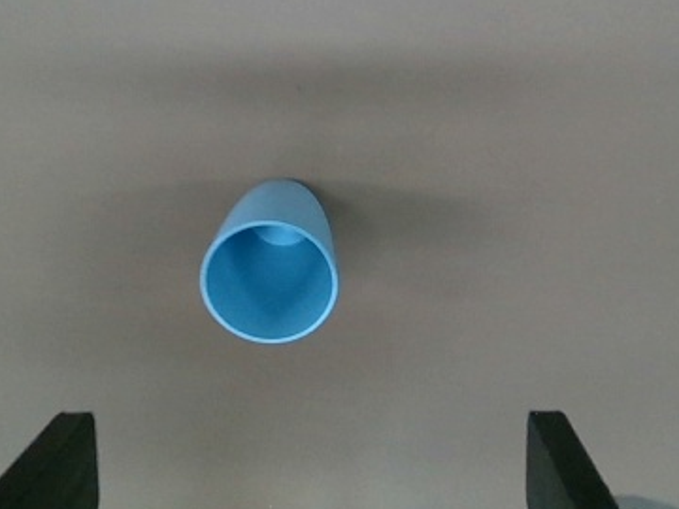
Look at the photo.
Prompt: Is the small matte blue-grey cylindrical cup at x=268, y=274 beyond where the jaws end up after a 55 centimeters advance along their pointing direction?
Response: no

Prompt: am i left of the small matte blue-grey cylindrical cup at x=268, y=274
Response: no

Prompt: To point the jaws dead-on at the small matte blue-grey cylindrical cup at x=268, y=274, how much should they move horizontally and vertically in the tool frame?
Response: left: 5.2 centimeters, down: 4.9 centimeters

